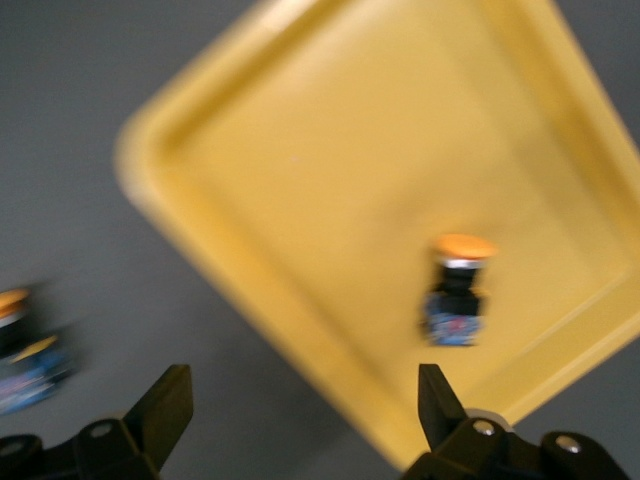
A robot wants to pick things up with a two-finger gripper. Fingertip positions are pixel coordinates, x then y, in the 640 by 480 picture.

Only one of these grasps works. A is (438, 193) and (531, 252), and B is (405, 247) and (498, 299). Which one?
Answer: B

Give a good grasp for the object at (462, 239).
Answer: [[410, 284], [486, 284]]

